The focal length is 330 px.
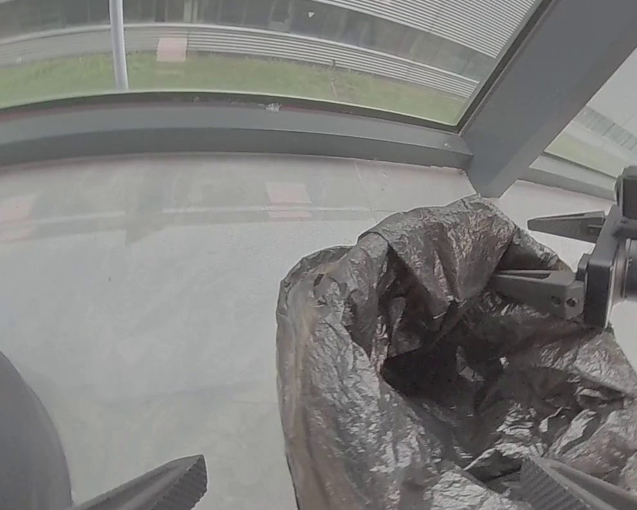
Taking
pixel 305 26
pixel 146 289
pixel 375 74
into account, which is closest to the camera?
pixel 146 289

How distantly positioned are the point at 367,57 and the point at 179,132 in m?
0.316

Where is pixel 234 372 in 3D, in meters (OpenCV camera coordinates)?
(-0.091, 0.122, 0.338)

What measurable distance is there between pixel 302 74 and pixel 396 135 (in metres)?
0.192

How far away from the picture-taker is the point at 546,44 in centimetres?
43.6

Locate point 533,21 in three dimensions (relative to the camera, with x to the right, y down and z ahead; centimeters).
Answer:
(35.3, -42.1, 44.7)

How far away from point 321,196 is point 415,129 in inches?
9.82

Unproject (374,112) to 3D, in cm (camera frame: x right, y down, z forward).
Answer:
(9.7, -26.4, 59.0)

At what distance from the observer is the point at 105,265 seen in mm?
364

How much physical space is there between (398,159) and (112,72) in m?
0.491

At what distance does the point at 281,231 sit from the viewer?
0.451 metres

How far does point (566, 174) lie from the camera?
2.503 ft

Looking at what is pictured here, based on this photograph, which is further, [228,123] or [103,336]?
[228,123]

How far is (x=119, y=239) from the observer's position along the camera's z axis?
1.268ft

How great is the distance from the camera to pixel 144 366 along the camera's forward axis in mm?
318

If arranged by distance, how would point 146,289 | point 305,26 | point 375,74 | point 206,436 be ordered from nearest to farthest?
point 206,436, point 146,289, point 305,26, point 375,74

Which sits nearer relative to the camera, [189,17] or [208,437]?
[208,437]

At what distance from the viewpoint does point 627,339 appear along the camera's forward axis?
0.569 meters

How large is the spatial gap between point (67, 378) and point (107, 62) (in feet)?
1.382

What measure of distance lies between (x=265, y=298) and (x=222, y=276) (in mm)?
59

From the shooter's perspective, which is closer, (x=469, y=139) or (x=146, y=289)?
(x=146, y=289)

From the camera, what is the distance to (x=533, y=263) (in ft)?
0.645

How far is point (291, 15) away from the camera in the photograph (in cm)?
43.5
